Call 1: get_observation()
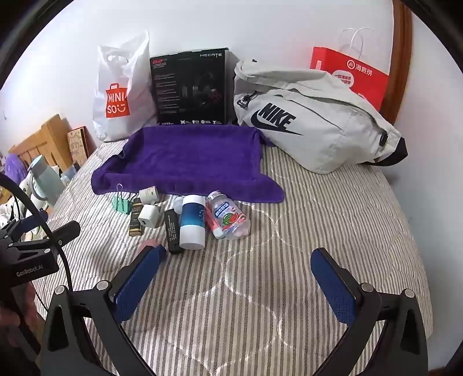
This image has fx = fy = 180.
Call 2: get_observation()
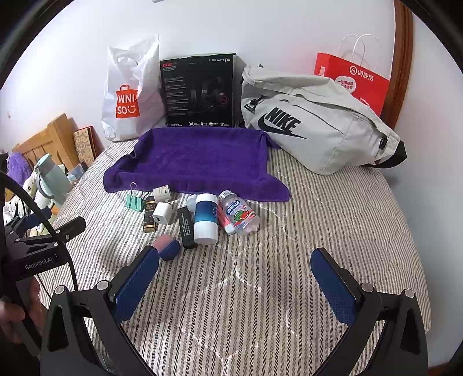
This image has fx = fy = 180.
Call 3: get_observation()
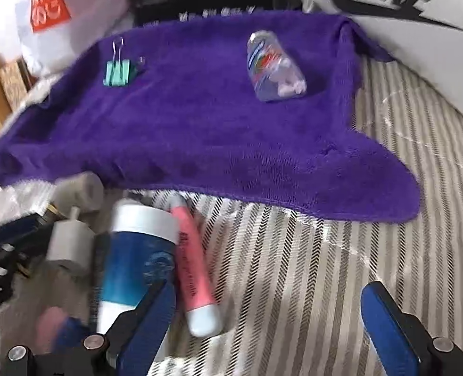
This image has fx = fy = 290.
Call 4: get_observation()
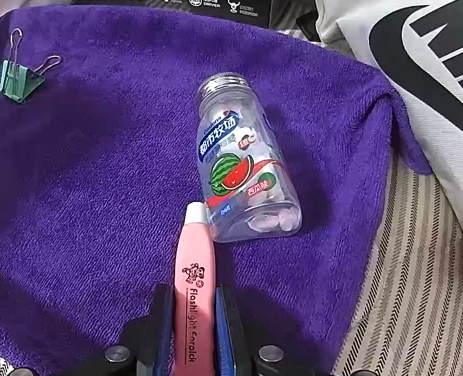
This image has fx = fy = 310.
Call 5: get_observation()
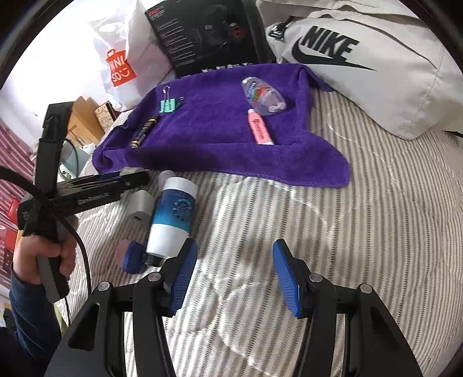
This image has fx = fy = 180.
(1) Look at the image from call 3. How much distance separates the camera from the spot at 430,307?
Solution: 11 cm
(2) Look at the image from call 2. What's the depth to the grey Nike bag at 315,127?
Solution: 32 cm
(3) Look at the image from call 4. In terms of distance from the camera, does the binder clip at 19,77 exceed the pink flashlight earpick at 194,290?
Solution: Yes
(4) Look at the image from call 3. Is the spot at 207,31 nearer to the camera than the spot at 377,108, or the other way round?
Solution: The spot at 377,108
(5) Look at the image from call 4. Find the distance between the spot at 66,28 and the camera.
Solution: 20 cm
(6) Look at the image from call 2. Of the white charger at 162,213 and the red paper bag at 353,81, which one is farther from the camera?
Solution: The red paper bag
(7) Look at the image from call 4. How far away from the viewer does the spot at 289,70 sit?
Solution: 17 cm
